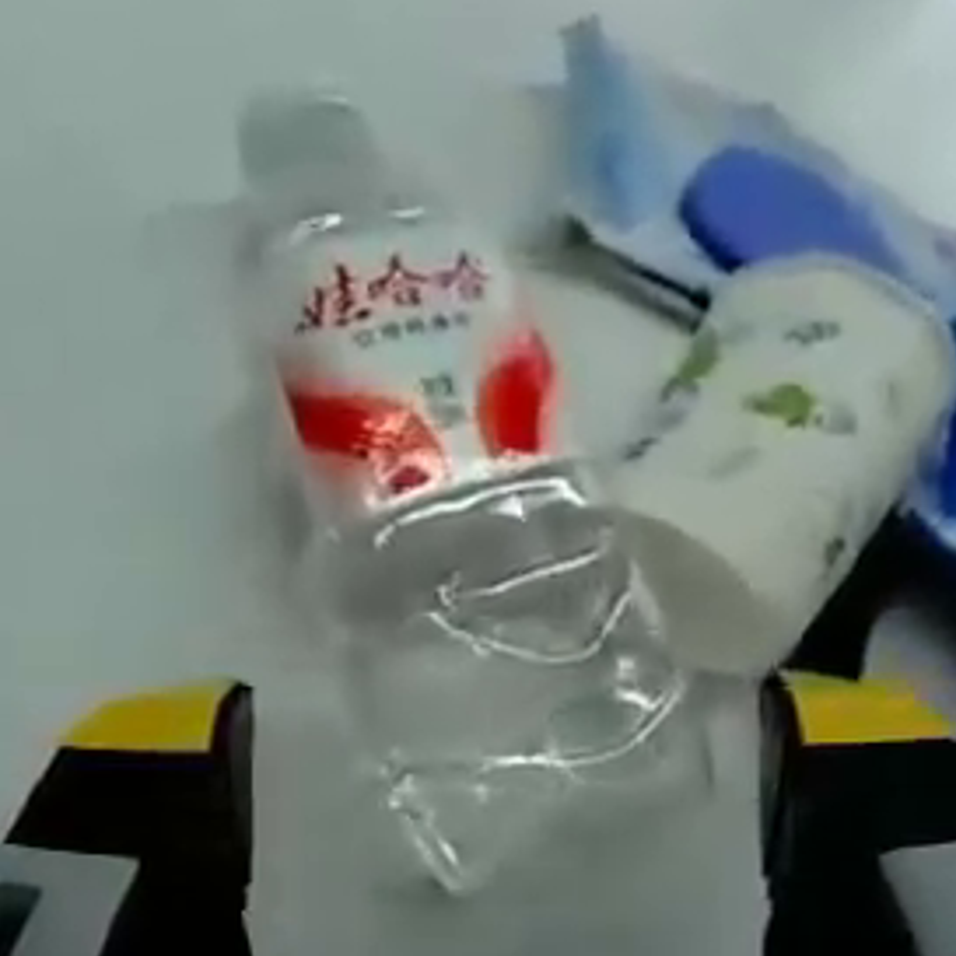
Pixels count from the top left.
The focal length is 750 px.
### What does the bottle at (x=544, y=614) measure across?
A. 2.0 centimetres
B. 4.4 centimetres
B

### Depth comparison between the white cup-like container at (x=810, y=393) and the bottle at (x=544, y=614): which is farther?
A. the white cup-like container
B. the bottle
A

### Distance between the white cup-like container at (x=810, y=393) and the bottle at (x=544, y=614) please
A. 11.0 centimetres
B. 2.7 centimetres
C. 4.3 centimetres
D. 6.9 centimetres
D

